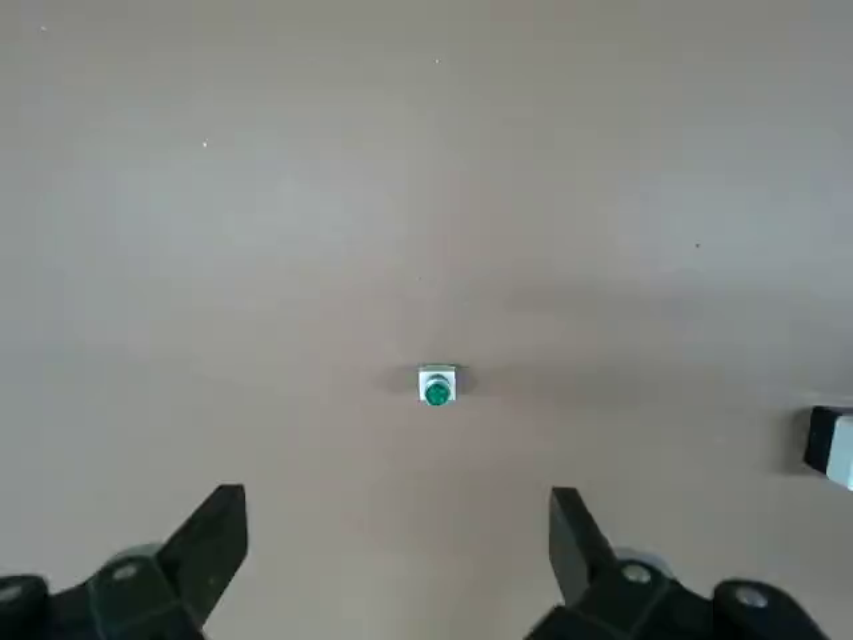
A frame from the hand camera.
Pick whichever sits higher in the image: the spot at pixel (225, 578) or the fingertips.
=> the fingertips
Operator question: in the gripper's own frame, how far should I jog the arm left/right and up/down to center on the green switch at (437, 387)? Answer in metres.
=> 0.011 metres right, then 0.058 metres down
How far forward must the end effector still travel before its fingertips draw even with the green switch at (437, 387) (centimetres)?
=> 37.0 centimetres
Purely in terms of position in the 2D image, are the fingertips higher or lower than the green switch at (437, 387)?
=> lower
